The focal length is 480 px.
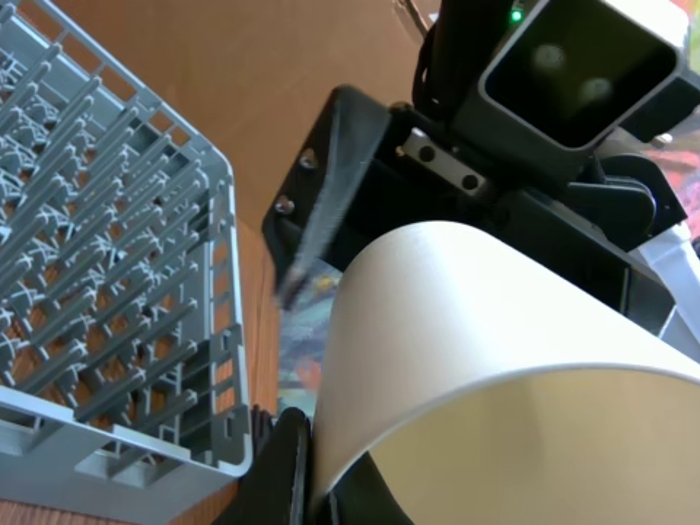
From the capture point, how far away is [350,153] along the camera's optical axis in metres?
0.145

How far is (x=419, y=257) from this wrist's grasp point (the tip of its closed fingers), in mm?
47

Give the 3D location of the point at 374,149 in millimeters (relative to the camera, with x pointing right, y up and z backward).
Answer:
(7, 35, -149)

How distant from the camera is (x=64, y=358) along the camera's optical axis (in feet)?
1.198

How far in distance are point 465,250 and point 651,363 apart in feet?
0.164

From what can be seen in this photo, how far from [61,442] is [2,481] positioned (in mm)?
59

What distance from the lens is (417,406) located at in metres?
0.065

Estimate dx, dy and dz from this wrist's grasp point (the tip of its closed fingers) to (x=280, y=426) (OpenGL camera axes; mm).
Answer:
(-4, 5, 13)

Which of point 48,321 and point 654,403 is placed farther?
point 48,321

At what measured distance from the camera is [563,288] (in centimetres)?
9.6

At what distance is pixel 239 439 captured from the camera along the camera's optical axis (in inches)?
15.75

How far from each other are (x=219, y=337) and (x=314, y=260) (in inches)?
14.99

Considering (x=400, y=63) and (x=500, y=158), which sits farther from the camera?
(x=400, y=63)

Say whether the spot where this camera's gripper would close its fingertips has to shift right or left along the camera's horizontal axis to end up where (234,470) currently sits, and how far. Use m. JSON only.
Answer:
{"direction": "left", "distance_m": 0.086}

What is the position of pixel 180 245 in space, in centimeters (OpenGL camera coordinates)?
(-21.1, 2.1, -57.5)

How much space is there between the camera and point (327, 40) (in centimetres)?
71.6

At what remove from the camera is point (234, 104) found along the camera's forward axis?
74.4 cm

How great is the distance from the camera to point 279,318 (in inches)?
30.92

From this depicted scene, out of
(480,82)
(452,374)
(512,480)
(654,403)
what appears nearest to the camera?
(452,374)

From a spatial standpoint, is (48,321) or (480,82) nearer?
(480,82)

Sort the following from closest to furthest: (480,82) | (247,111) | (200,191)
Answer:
(480,82) → (200,191) → (247,111)

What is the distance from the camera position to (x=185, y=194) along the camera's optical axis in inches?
25.50

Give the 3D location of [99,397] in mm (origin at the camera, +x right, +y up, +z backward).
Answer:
(-215, -116, -390)

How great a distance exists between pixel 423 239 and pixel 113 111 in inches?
24.33

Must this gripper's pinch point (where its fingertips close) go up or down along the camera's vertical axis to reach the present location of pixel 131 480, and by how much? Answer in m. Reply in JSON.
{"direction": "down", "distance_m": 0.128}

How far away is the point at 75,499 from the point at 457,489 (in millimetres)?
335

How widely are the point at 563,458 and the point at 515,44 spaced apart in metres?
0.121
